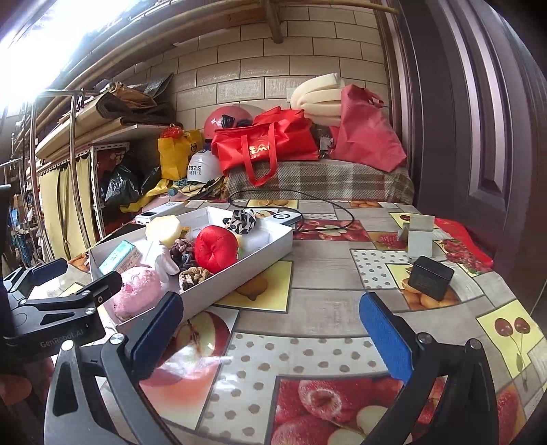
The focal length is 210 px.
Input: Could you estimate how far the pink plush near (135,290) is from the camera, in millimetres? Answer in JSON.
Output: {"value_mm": 200}
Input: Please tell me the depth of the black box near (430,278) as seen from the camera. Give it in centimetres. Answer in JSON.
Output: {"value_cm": 21.8}
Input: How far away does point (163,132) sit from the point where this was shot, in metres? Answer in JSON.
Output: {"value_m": 0.811}
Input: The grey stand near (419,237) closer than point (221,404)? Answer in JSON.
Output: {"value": false}
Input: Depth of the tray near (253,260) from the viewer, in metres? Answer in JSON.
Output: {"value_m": 0.275}
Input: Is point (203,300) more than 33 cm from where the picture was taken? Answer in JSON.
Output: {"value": false}
